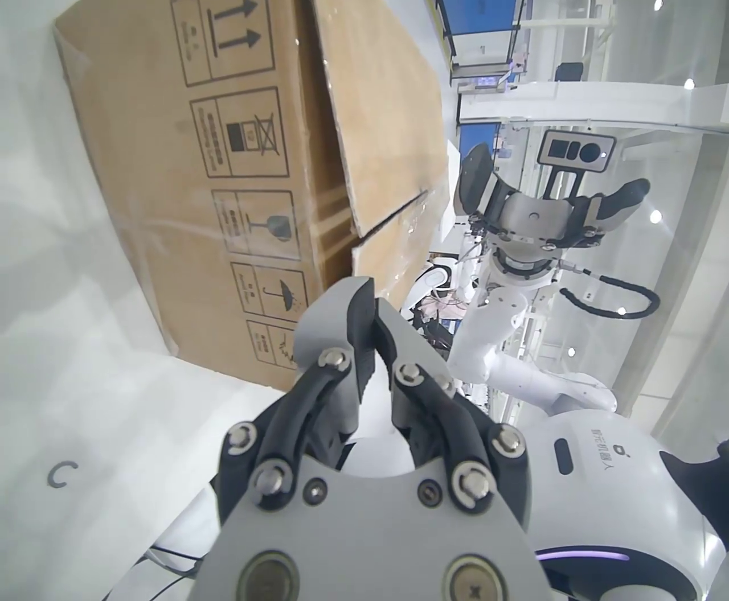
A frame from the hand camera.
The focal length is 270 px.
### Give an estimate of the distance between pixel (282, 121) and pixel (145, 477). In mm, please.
Estimated: 303 millimeters.

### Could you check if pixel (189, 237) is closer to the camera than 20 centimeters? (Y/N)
Y

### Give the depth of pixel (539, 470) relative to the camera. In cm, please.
Close to 42.6 centimeters.

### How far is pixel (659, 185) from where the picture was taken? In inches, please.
It's 162.6 inches away.

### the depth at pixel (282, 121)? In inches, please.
Its depth is about 4.1 inches.

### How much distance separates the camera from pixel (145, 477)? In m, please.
Approximately 0.224 meters.

